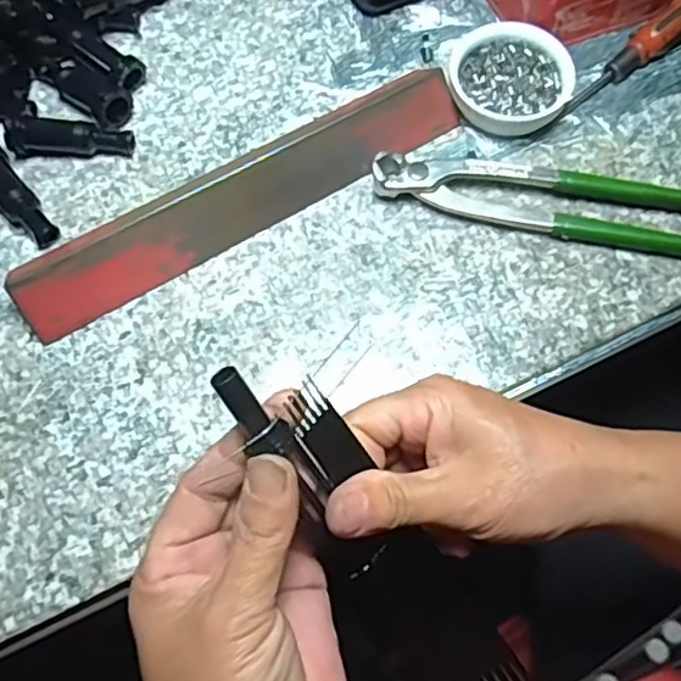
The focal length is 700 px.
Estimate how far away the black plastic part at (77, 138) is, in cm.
39.8
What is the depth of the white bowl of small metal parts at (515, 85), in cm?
42.3
